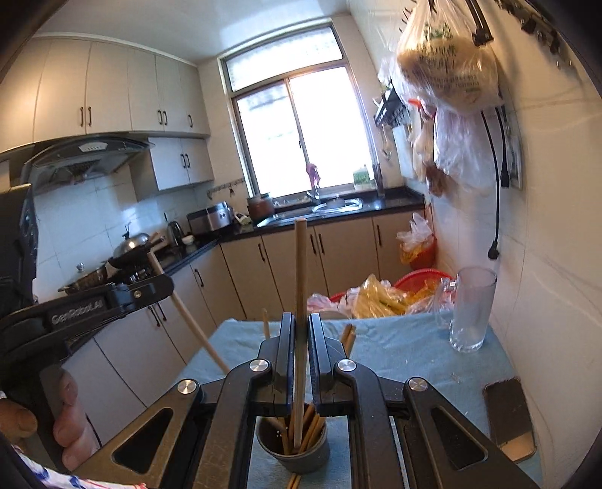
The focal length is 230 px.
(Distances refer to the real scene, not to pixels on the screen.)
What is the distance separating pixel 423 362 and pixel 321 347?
0.377 meters

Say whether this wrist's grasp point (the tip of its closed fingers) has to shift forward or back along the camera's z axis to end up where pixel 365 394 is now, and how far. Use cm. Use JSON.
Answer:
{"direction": "back", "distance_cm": 6.8}

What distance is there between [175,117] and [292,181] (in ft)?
3.832

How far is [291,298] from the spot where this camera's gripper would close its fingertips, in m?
1.564

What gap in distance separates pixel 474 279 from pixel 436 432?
0.386 m

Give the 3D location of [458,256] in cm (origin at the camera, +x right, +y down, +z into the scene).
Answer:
(65.8, -1.5, 77.3)

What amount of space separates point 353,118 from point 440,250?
1.301 meters

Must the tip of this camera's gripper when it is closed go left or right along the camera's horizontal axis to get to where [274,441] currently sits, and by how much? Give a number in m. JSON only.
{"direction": "left", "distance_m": 0.030}

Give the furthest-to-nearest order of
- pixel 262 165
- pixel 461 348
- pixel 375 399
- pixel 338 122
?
pixel 262 165, pixel 338 122, pixel 461 348, pixel 375 399

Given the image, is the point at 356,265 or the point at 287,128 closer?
the point at 356,265

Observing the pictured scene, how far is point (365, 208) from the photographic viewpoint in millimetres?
1341

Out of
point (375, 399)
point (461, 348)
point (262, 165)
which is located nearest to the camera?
point (375, 399)

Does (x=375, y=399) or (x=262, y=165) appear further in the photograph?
(x=262, y=165)

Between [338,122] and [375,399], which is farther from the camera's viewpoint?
[338,122]

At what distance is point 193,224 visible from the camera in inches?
63.60

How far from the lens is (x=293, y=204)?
6.388 ft

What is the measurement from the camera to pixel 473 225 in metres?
0.593

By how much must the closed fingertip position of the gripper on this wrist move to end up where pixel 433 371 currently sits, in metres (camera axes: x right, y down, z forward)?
(0.241, 0.162, 0.193)

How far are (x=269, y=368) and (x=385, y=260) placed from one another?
142.3 centimetres

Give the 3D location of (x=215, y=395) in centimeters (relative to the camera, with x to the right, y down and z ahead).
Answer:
(-2.8, 4.6, 6.5)

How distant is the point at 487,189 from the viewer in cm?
40.2

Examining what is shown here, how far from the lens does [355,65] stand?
1.347m

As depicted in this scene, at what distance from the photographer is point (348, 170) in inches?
71.07

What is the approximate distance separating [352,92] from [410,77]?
5.124 ft

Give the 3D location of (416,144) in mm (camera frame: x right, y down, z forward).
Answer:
(452, -436, 709)

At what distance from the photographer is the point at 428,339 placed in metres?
0.397

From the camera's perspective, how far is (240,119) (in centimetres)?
183.0
